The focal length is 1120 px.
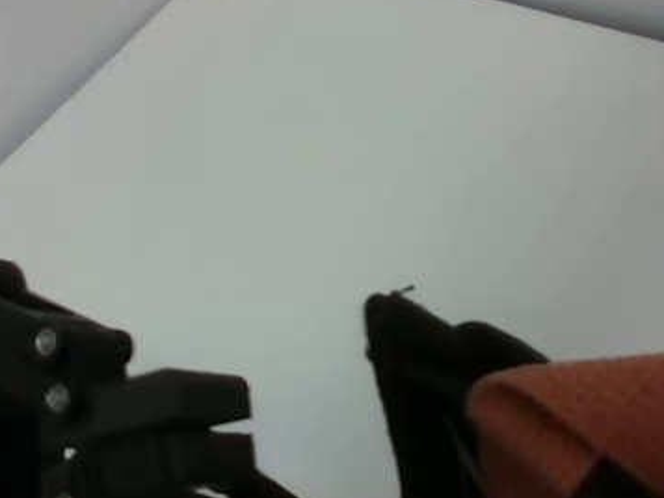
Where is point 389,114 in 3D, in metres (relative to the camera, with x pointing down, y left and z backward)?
(-0.070, -0.030, -0.587)

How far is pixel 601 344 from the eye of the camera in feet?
1.47

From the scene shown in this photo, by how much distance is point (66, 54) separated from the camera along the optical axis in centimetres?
72.1

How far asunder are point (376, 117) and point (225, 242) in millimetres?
102

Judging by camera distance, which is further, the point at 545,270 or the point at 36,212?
the point at 36,212

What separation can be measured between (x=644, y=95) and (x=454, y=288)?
128 millimetres

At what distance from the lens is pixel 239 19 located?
70.2 cm

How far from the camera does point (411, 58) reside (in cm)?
60.8

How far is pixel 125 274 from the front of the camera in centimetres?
59.7

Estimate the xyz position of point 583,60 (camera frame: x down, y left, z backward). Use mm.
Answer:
(-92, -122, -553)

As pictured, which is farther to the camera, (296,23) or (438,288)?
(296,23)

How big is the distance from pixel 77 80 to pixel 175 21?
0.246 feet

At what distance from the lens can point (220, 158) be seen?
0.62m

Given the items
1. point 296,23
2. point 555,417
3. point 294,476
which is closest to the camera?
point 555,417

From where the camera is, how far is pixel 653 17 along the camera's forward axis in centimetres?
53.6

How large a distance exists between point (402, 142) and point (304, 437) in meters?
0.17

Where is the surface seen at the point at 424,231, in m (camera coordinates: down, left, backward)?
(-0.008, -0.043, -0.524)

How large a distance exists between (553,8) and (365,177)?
0.13 meters

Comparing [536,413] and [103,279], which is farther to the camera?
[103,279]

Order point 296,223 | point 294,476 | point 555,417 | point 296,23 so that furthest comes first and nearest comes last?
point 296,23
point 296,223
point 294,476
point 555,417

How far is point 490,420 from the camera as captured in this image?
179 millimetres

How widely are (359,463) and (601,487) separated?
0.998 ft

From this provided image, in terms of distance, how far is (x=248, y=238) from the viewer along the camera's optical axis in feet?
1.88
